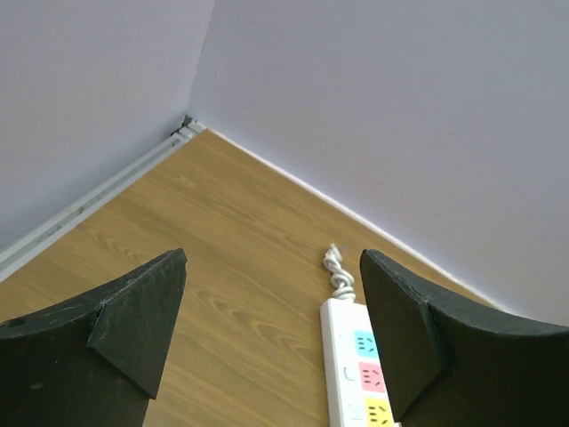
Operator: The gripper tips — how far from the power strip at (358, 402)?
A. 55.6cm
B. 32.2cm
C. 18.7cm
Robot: B
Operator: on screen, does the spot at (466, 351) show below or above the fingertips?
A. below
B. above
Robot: A
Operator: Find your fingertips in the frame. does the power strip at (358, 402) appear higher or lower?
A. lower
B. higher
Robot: A
